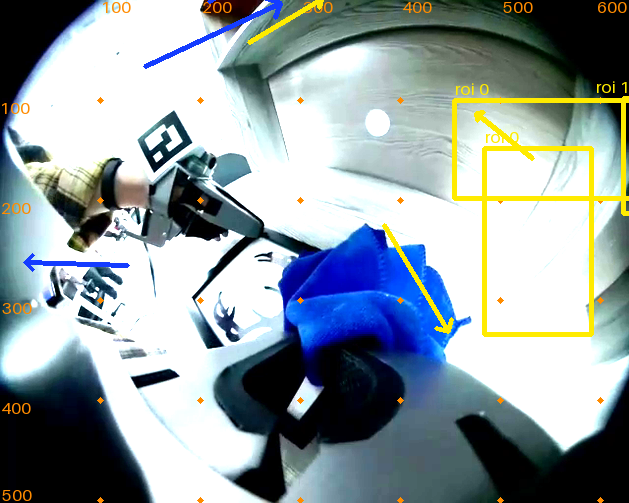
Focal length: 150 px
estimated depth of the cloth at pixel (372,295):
9 cm
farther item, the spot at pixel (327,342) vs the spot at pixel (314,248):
the spot at pixel (314,248)
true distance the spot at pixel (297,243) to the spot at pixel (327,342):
12 cm
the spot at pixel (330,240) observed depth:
19 cm
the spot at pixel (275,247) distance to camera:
19 cm
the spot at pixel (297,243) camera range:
18 cm
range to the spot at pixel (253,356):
6 cm
